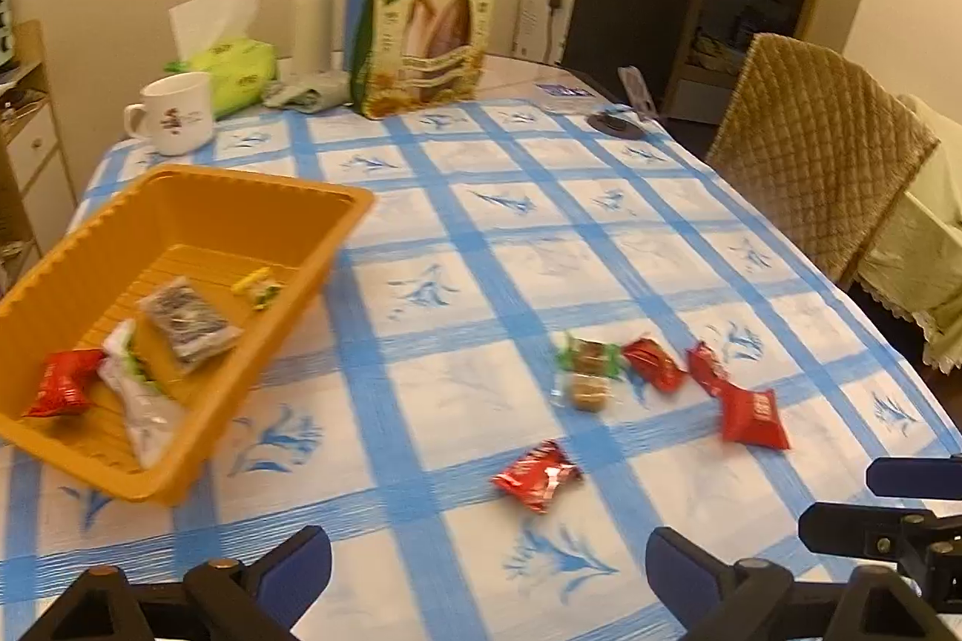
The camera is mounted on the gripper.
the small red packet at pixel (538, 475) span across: 29 mm
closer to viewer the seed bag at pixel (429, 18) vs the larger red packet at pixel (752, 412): the larger red packet
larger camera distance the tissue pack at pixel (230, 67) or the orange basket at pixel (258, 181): the tissue pack
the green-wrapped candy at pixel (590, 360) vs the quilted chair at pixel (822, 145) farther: the quilted chair
